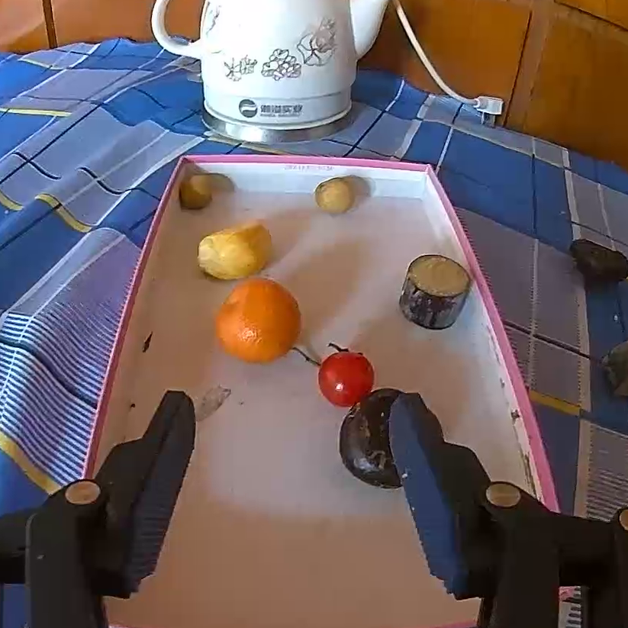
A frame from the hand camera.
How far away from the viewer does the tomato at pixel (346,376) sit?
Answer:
Roughly 0.211 metres from the viewpoint.
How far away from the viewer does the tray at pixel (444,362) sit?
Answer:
Roughly 0.245 metres from the viewpoint.
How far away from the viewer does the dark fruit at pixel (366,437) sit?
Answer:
Roughly 0.182 metres from the viewpoint.
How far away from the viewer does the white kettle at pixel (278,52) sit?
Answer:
Roughly 0.367 metres from the viewpoint.
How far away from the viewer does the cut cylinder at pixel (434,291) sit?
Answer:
Roughly 0.246 metres from the viewpoint.
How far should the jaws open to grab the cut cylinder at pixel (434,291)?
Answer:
I'd estimate 0.036 metres.
